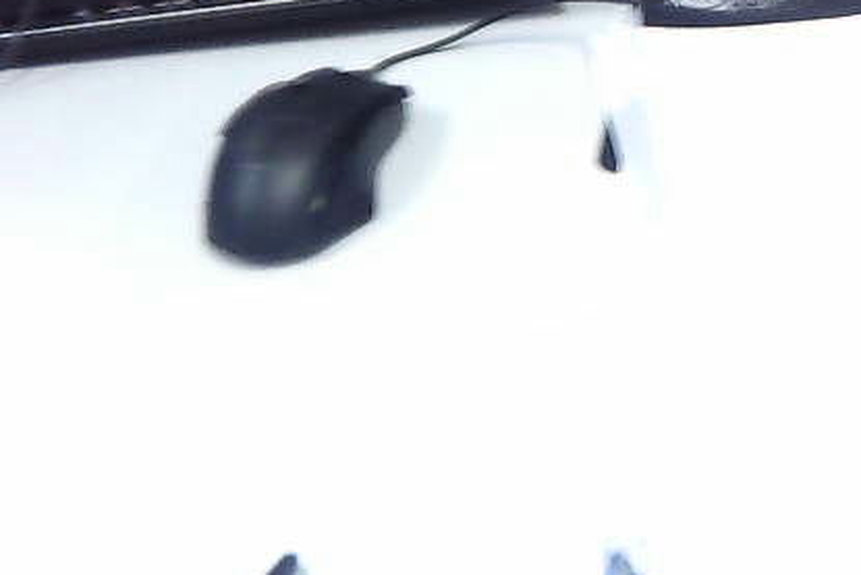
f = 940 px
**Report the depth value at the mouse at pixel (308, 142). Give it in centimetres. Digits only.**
36.0

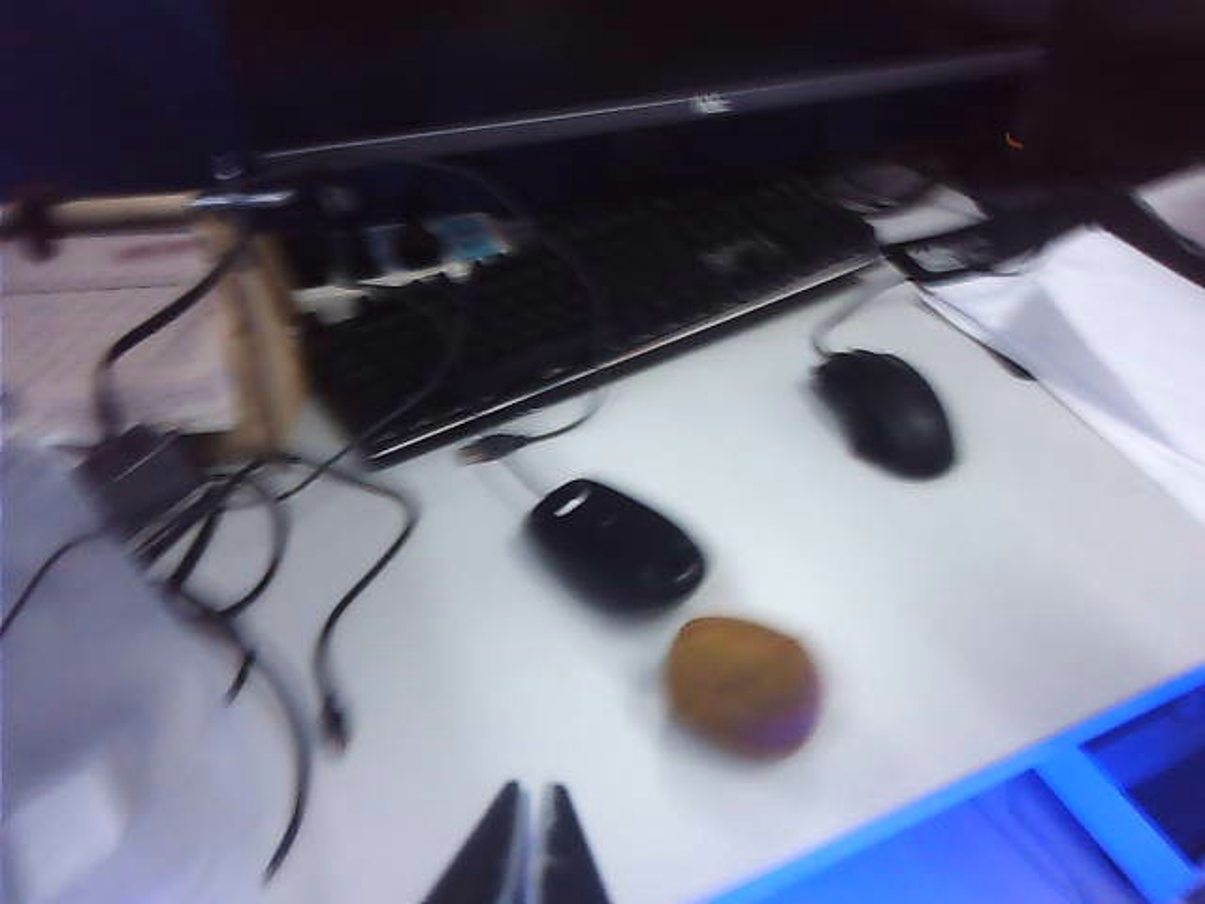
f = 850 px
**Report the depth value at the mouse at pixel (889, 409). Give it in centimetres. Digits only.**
51.1

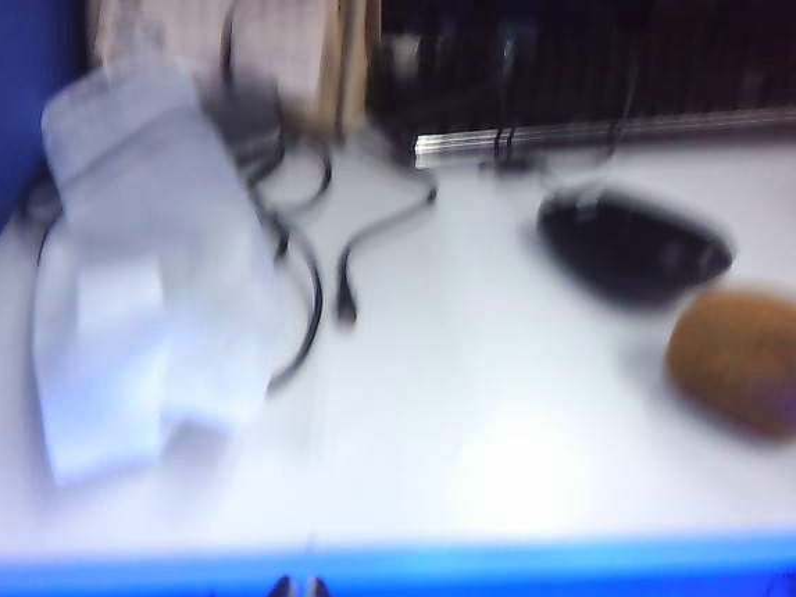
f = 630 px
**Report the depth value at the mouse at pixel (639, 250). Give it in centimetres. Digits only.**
31.7

